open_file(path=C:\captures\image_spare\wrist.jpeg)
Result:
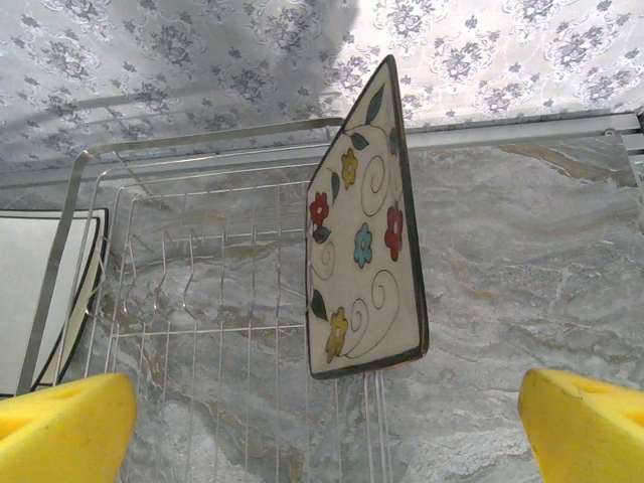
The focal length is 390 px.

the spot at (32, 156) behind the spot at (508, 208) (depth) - 10.8 cm
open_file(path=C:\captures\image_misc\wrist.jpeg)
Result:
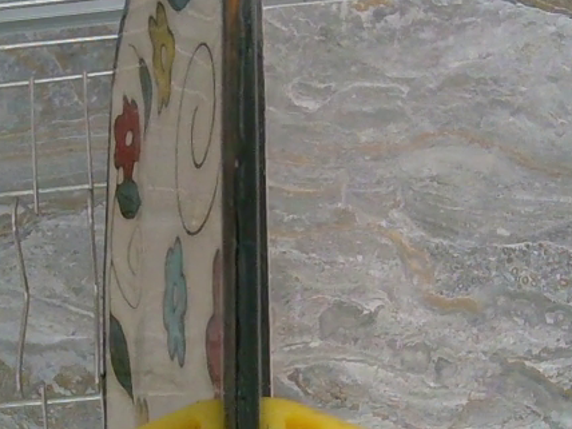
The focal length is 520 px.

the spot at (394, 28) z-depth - 31.6 cm
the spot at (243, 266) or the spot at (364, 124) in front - The spot at (243, 266)
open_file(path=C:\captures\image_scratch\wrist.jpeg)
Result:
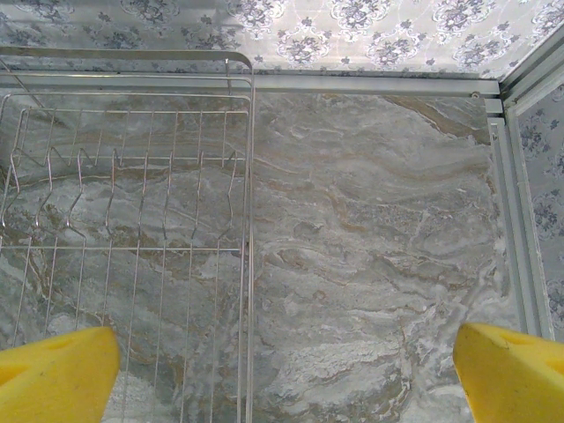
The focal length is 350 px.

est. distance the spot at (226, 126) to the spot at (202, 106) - 4.4 cm
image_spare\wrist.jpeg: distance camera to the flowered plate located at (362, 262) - 30.9 cm
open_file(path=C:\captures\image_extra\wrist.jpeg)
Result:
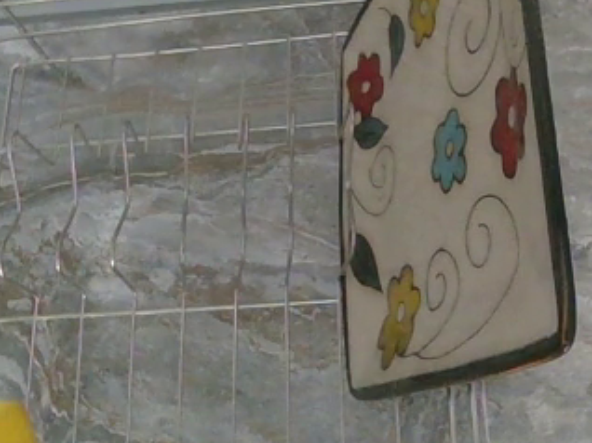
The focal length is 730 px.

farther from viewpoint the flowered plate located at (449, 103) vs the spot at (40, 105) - The spot at (40, 105)
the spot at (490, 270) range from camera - 25.8 cm
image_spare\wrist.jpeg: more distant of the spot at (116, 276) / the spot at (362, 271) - The spot at (116, 276)
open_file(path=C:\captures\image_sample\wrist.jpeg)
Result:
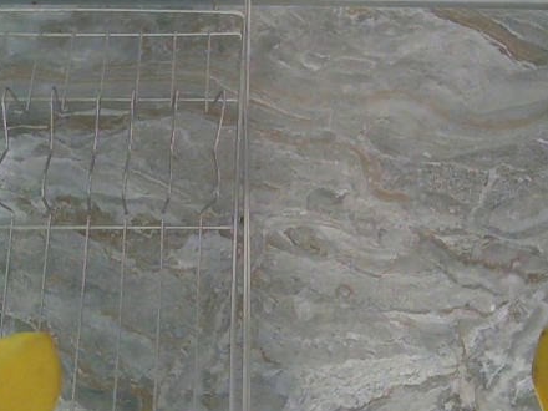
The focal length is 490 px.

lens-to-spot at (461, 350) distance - 39.7 cm
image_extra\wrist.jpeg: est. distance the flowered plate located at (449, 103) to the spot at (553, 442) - 20.4 cm
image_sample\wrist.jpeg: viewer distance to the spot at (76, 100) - 43.6 cm
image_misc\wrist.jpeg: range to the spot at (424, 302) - 29.3 cm
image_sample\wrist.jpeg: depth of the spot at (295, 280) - 40.8 cm
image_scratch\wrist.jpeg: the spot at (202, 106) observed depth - 45.4 cm
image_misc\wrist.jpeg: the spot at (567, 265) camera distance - 30.0 cm
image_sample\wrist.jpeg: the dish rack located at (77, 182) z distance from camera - 42.5 cm
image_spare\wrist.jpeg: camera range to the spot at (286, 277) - 45.7 cm
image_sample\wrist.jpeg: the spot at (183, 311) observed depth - 40.5 cm
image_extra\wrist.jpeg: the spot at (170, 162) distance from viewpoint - 48.8 cm
